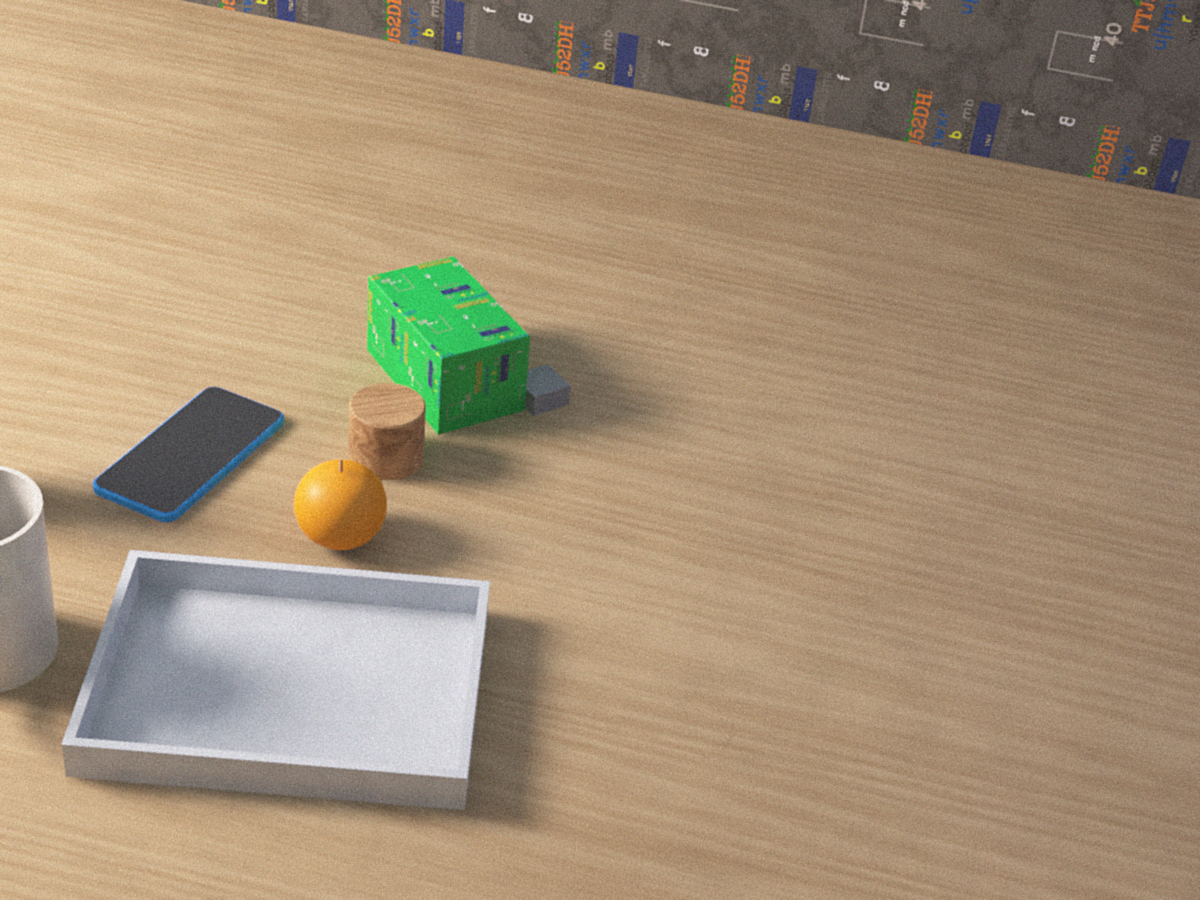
The tray measures 0.23 m across.
The true width of the cylinder is 0.05 m.
Of the two, the tray and the block seen at column 545, row 390, the farther is the block.
